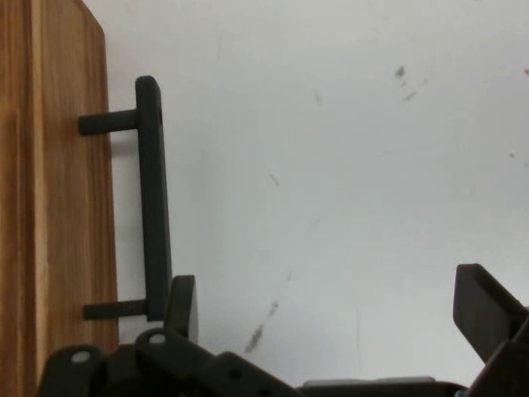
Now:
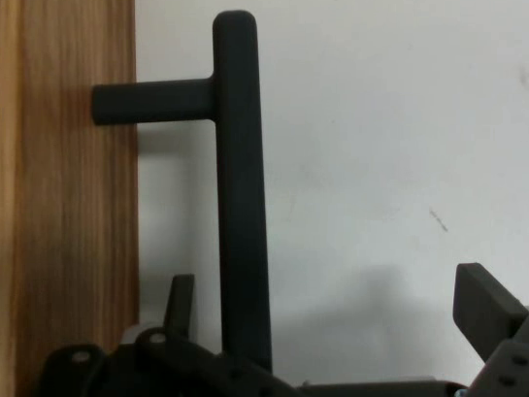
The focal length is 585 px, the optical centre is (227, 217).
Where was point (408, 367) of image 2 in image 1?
[259, 257]
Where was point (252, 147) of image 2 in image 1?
[154, 140]
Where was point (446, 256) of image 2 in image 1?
[278, 197]
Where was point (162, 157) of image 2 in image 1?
[124, 155]
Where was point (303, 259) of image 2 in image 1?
[203, 205]
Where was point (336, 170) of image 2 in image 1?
[219, 155]
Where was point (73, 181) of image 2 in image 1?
[69, 160]
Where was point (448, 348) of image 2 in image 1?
[280, 246]
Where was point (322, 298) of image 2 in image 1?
[214, 225]
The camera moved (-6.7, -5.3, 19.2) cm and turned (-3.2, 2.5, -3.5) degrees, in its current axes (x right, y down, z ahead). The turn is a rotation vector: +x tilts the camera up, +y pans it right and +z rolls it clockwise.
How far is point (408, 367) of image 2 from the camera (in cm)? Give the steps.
In image 1: (259, 257)
Lens distortion: small
With the camera's turn undone = (259, 257) rotated by (3.2, -2.5, 3.5) degrees = (232, 225)
Disparity in x = 232 - 408 = -176 px
Pixels from centre = 232 - 227 = 5 px
Depth = (focal length × move right - pixels from centre × move ahead) / disparity = (585 × (-6.7) - 5 × 19.2) / (-176) = (-3919.5 - 96) / (-176) = -4015.5 / (-176) = 22.8 cm
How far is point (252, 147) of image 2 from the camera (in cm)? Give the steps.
In image 1: (154, 140)
Lens distortion: small
With the camera's turn undone = (154, 140) rotated by (3.2, -2.5, 3.5) degrees = (133, 101)
Disparity in x = 133 - 252 = -119 px
Pixels from centre = 133 - 227 = -94 px
Depth = (focal length × move right - pixels from centre × move ahead) / disparity = (585 × (-6.7) - (-94) × 19.2) / (-119) = (-3919.5 - (-1804.8)) / (-119) = -2114.7 / (-119) = 17.8 cm
